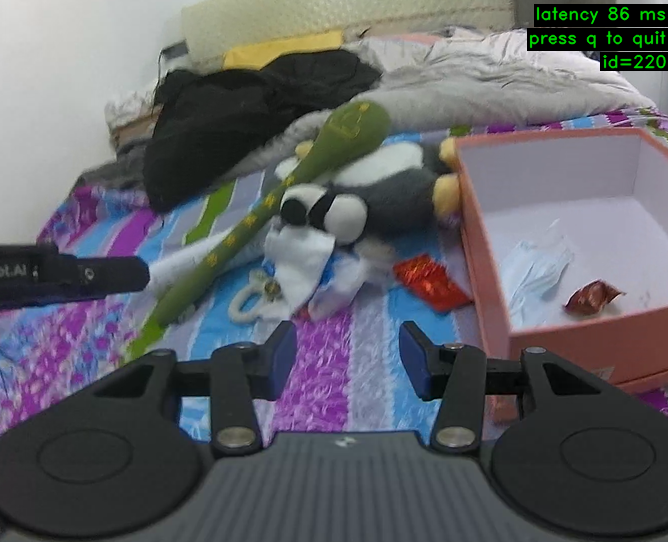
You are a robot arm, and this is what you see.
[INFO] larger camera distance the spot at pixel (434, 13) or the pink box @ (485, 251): The spot at pixel (434, 13)
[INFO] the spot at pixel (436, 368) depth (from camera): 0.092 metres
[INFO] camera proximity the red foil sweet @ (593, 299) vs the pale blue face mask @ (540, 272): The red foil sweet
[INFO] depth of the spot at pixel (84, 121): 1.468 metres
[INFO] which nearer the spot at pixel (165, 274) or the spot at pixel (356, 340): The spot at pixel (356, 340)
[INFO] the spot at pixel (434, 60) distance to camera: 1.010 metres
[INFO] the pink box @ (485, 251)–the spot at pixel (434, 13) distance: 1.855 metres
